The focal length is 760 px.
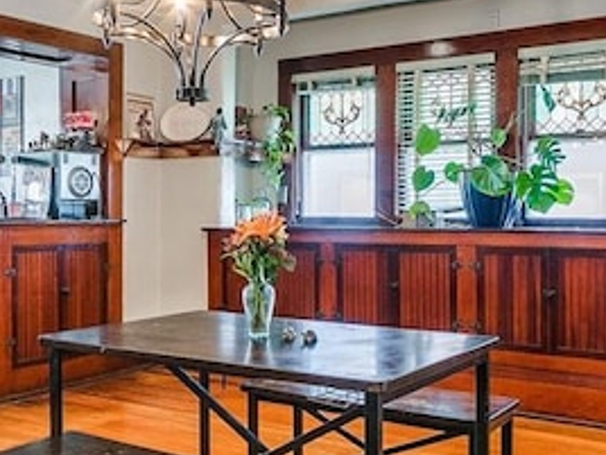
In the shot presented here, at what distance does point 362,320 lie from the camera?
495 cm

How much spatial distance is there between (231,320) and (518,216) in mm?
2595

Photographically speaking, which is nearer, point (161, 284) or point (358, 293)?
point (358, 293)

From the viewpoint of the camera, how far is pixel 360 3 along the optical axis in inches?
207

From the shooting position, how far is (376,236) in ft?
15.9

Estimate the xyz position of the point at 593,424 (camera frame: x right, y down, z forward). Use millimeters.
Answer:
(1589, 1068, 4049)

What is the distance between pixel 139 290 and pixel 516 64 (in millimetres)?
3228

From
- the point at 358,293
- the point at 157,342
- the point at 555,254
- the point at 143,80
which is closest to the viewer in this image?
the point at 157,342

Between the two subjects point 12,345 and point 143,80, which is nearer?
point 12,345

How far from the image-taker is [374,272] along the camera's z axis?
4.89 m

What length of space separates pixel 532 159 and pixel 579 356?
144cm

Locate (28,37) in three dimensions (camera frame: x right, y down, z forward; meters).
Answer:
(-1.80, -1.27, 5.18)

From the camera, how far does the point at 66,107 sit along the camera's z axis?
6007 mm

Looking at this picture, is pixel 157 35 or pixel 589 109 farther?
pixel 589 109

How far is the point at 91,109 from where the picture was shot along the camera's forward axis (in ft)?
19.1

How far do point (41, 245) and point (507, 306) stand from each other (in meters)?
3.01

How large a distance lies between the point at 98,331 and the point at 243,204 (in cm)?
335

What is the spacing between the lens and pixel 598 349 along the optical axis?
4045 millimetres

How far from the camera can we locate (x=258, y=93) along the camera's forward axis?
6276 mm

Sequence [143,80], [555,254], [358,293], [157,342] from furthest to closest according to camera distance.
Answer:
[143,80] → [358,293] → [555,254] → [157,342]

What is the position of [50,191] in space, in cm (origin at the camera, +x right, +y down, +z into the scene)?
(-190, -29, 603)

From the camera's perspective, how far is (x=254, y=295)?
2667mm

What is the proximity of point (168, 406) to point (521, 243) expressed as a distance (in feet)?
7.55
